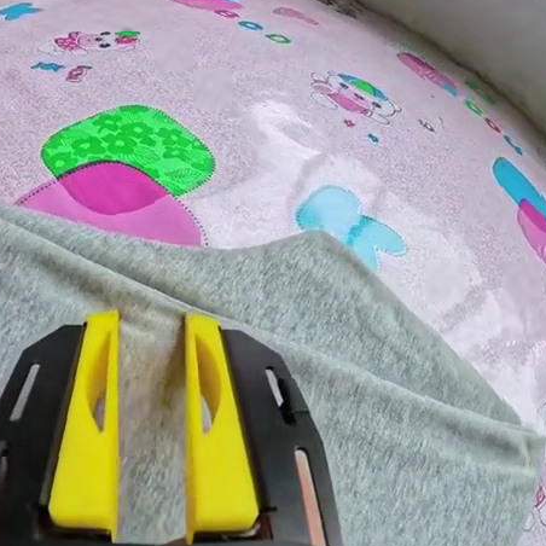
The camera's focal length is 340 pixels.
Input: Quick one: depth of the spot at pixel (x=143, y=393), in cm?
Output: 20.8 cm
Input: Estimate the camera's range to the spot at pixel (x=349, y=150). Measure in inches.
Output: 19.6 in
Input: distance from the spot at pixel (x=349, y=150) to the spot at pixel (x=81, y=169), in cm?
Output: 36.9 cm
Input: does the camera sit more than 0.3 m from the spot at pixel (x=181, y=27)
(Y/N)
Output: Y
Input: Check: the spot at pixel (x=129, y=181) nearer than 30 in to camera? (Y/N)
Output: Y
